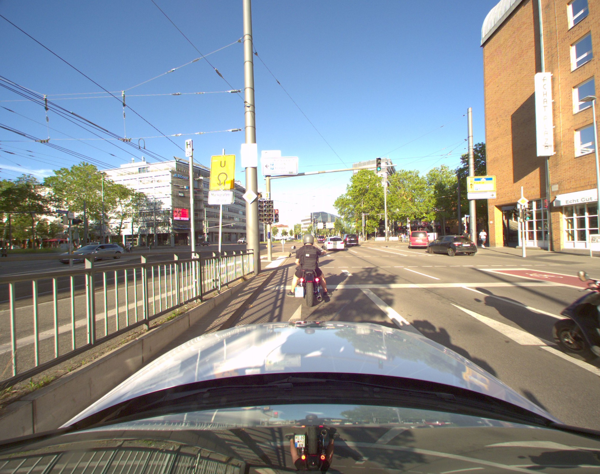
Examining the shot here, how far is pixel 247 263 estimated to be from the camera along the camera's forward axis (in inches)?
283

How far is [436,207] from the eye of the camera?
47943mm

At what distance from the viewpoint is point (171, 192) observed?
6550 cm

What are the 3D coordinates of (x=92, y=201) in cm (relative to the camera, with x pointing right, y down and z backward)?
(-4669, -741, -4951)

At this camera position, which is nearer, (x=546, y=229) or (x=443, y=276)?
(x=443, y=276)

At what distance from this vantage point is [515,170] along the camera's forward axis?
61.4ft

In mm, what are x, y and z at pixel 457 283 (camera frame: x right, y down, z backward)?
(4785, 1475, -6988)

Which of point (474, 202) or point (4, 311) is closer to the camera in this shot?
point (4, 311)

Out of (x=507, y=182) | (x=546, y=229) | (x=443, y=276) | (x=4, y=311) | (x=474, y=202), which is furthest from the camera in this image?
(x=474, y=202)

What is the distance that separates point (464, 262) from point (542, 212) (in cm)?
1548

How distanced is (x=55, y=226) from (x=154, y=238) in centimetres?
4038

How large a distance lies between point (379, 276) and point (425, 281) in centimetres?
155

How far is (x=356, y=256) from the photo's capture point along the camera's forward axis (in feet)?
55.8

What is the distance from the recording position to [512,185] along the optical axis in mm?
19011

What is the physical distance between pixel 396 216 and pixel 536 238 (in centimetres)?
4641

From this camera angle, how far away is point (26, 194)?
37.5 metres

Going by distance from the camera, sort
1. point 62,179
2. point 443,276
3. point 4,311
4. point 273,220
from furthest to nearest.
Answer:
point 62,179 > point 273,220 > point 443,276 > point 4,311

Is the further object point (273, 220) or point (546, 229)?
point (546, 229)

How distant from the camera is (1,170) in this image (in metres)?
18.4

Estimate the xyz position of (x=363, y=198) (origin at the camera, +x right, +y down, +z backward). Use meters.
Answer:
(16.25, -10.16, -61.50)

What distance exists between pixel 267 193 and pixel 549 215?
19.9 metres

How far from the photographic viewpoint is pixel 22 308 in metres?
4.06

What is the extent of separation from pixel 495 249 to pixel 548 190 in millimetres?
5321
